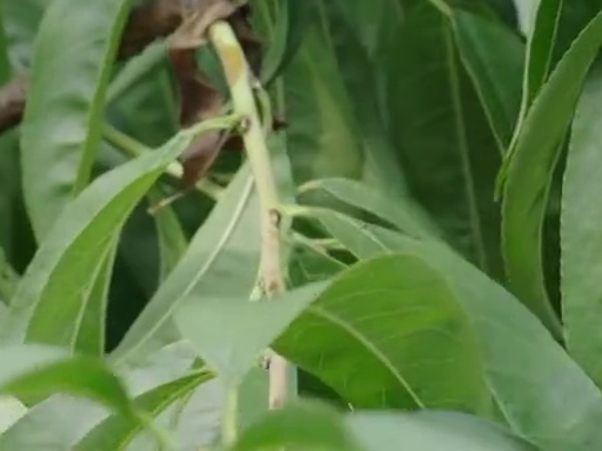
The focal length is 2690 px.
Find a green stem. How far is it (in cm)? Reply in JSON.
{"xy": [262, 182], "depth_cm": 56.6}
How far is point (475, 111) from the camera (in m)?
0.71
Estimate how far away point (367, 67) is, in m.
0.72
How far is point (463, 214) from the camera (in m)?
0.71
